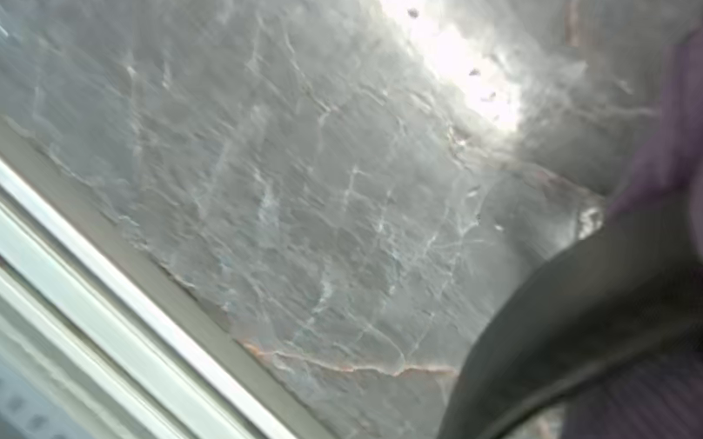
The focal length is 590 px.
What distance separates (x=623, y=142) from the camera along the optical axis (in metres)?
0.107

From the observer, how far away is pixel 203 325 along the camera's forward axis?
0.195 metres

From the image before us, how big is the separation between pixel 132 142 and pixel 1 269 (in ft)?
0.317

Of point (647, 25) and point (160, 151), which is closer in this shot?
point (647, 25)

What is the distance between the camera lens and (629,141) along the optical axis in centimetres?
10.6

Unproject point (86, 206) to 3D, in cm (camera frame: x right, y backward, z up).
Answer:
(-7.9, -19.1, 0.4)

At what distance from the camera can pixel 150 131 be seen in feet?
0.538

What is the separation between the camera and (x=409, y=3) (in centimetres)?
11.4

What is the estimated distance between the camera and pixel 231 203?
163 millimetres

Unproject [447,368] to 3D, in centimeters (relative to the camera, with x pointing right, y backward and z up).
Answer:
(2.7, -15.6, -3.7)

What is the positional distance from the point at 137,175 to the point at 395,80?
0.087m

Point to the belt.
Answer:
(552,334)

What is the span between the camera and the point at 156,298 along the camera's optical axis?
19.9cm

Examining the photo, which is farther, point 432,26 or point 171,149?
point 171,149

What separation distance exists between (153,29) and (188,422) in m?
0.136

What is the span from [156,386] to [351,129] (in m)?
0.133

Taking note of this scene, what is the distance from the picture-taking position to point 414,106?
125 mm
